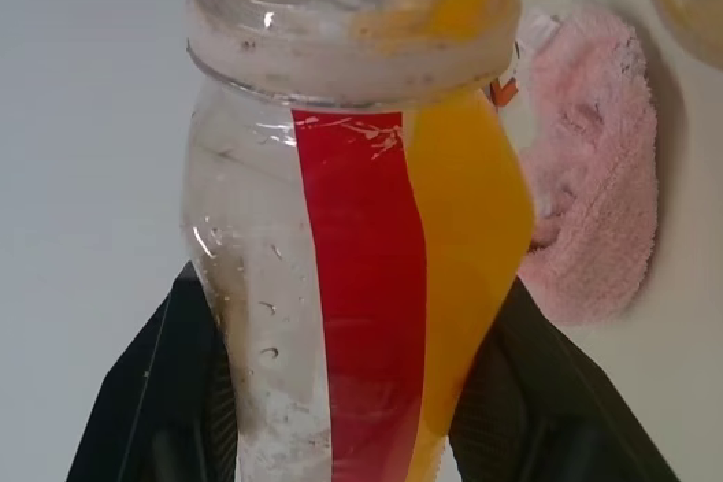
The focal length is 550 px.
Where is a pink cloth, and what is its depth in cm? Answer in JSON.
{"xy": [590, 163], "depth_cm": 29.8}
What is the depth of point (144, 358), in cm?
6.7
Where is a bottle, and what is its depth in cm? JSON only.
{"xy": [359, 219], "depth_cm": 6.0}
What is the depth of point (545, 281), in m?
0.297
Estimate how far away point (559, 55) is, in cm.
34.6
